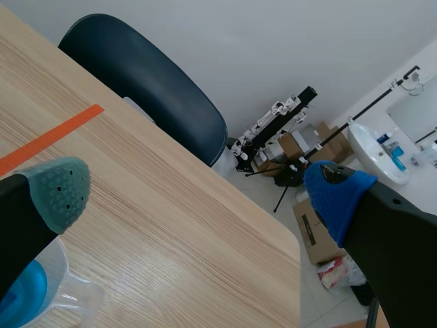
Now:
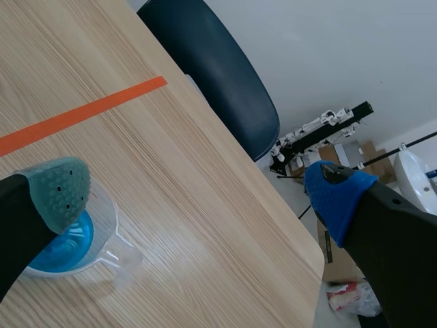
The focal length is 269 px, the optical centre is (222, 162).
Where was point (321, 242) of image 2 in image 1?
[301, 228]
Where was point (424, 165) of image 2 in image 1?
[373, 132]
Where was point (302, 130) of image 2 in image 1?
[257, 126]
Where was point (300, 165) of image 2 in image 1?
[264, 159]
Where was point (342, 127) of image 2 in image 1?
[293, 114]
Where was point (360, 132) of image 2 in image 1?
[311, 116]
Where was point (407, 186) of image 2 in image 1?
[363, 155]
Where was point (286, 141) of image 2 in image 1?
[245, 139]
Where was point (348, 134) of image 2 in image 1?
[300, 119]
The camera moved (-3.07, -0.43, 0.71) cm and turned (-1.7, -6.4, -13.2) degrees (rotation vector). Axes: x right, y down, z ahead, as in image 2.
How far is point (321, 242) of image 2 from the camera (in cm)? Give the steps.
Same point in image 1: (301, 228)
Lens distortion: small
With the camera's turn undone = (301, 228) rotated by (1.7, 6.4, 13.2) degrees = (317, 242)
Parallax in x = 317 - 321 = -4 px, too small to triangulate
Depth ≈ 203.3 cm
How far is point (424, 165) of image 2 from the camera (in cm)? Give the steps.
Same point in image 1: (373, 132)
Lens distortion: small
With the camera's turn undone = (373, 132) rotated by (1.7, 6.4, 13.2) degrees = (420, 163)
Parallax in x = 420 - 424 = -4 px, too small to triangulate
Depth ≈ 192.0 cm
